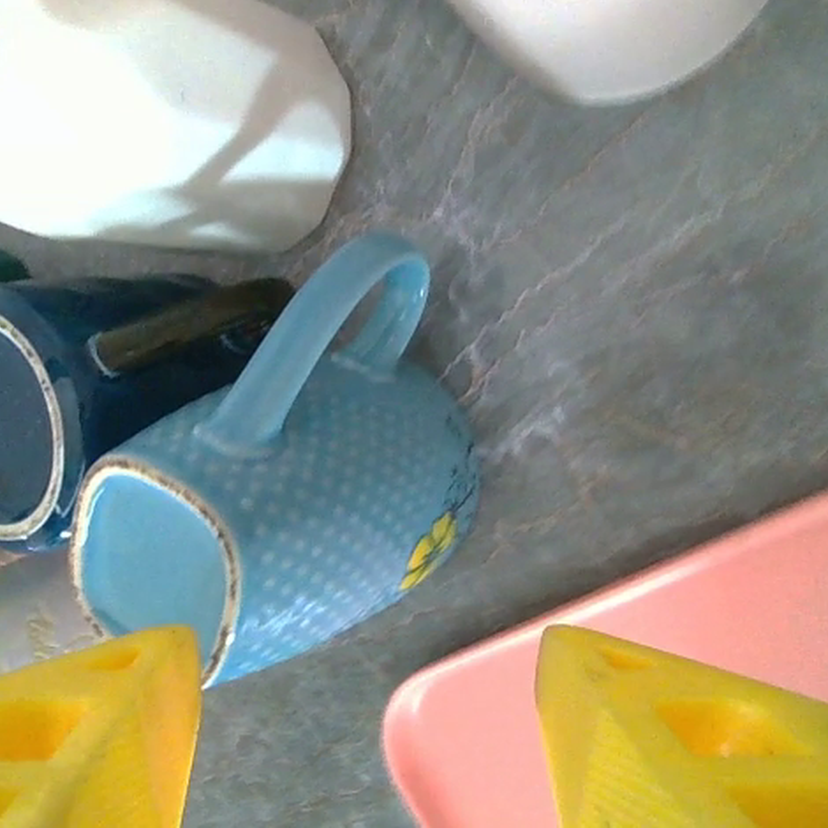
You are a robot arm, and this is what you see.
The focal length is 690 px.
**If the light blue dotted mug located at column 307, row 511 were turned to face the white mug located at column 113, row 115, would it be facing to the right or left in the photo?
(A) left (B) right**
A

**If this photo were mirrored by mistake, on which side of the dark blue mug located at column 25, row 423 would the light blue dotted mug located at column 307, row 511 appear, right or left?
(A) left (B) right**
A

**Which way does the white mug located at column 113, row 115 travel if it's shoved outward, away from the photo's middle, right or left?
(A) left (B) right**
A

